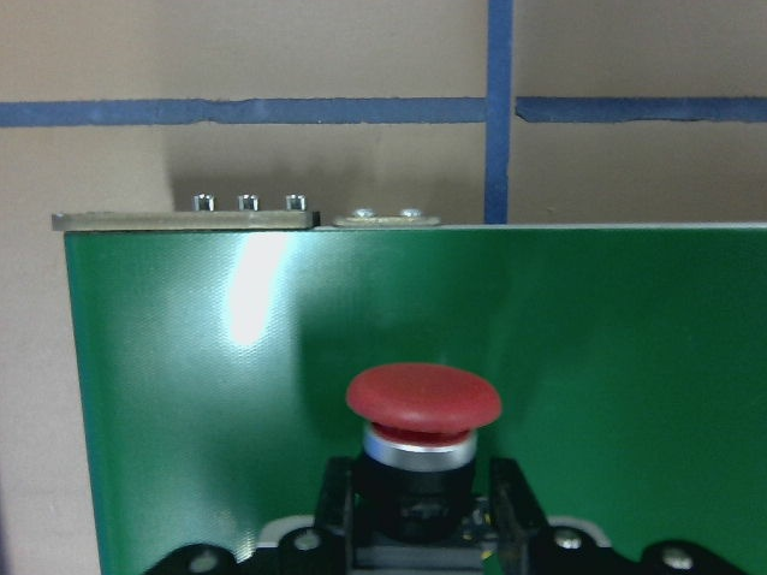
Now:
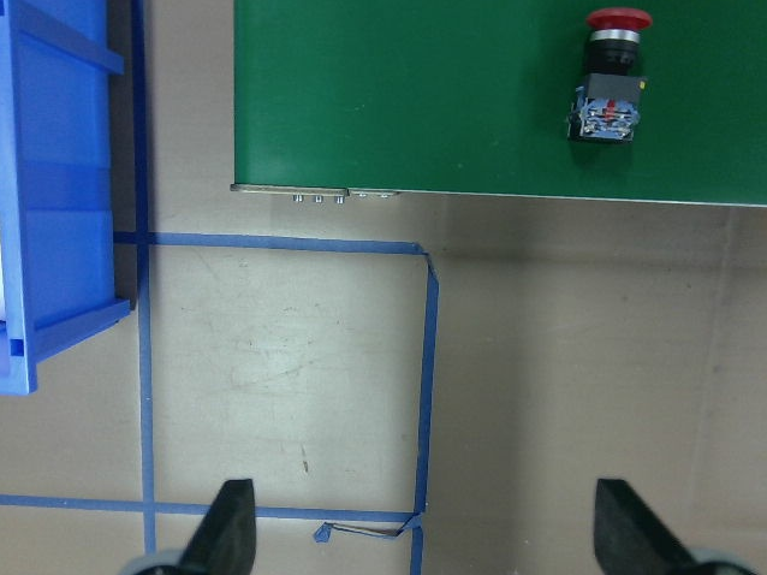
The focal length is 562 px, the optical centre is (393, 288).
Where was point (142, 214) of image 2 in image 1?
out of view
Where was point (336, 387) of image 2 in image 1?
out of view
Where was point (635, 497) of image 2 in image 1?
on the gripper
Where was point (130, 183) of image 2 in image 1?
out of view
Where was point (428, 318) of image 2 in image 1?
out of view
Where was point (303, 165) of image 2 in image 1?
out of view
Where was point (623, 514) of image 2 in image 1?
on the gripper
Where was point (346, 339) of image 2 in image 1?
out of view
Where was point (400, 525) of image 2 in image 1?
out of view
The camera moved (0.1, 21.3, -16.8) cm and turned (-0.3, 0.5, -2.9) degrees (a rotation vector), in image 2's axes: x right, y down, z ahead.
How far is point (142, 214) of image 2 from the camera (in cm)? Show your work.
Match in image 1: out of view, so can't triangulate
Estimated depth ≈ 44.8 cm
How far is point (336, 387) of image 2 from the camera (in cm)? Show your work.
Match in image 1: out of view, so can't triangulate
Estimated depth ≈ 48.2 cm
